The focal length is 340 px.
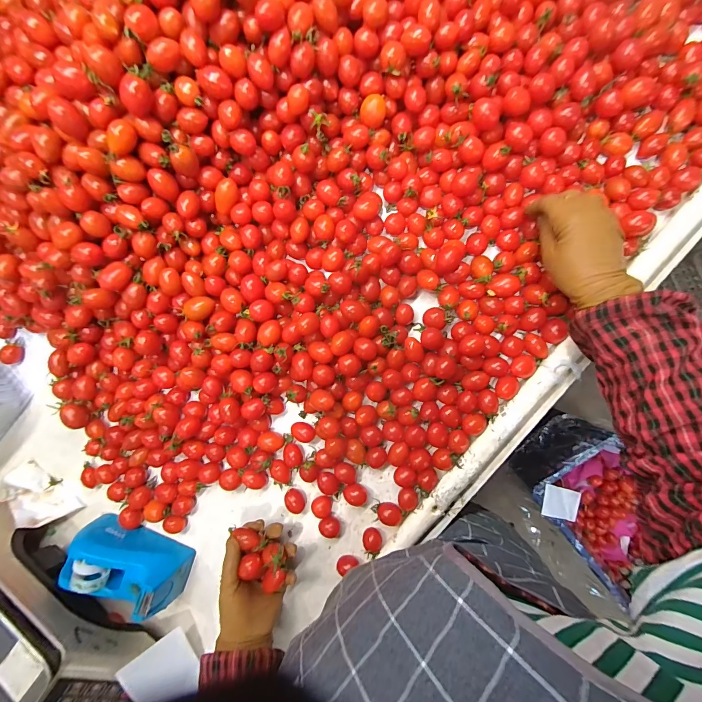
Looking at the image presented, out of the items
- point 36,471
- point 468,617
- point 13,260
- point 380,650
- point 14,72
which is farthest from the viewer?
point 36,471

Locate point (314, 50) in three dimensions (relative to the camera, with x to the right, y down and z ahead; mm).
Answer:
(-38, -315, 362)

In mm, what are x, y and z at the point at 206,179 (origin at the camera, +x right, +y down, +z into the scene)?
(-174, -206, 415)

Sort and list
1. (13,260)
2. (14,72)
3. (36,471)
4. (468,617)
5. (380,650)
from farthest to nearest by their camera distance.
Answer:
(36,471) > (13,260) > (14,72) > (380,650) > (468,617)

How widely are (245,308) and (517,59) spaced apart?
42.4 centimetres

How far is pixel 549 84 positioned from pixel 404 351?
33.1 cm

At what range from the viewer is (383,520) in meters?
0.411

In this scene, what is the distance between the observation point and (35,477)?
1.564 ft

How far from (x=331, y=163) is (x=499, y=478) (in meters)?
1.160

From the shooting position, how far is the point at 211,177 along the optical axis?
0.417 metres

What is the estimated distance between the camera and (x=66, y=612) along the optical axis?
40.1 cm

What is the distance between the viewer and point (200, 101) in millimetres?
369

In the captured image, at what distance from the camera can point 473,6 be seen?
1.259 ft

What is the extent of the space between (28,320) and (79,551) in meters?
0.308

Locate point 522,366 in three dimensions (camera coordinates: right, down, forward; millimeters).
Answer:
(196, 17, 395)

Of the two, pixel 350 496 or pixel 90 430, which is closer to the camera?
pixel 350 496

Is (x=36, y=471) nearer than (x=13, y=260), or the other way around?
(x=13, y=260)

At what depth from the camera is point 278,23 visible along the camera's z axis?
34.7 centimetres

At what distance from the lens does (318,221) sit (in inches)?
16.25

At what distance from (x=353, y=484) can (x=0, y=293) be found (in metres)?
0.519

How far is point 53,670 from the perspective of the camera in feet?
1.194

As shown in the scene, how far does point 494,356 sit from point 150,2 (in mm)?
507
